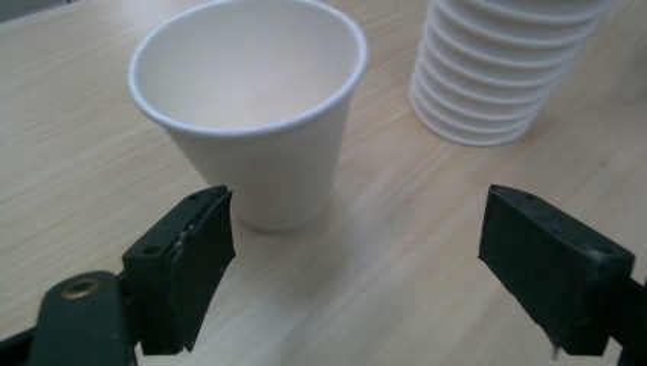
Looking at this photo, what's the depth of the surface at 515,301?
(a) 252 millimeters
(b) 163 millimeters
b
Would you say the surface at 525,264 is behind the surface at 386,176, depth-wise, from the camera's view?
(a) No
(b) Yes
a
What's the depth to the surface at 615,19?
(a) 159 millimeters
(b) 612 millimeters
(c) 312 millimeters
c
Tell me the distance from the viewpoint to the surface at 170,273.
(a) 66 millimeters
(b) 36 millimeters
a
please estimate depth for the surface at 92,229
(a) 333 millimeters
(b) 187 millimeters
b
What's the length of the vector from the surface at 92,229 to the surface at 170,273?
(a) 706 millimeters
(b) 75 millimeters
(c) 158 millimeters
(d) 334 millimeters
c
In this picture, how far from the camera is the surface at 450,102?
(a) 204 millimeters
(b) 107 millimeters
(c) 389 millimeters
a
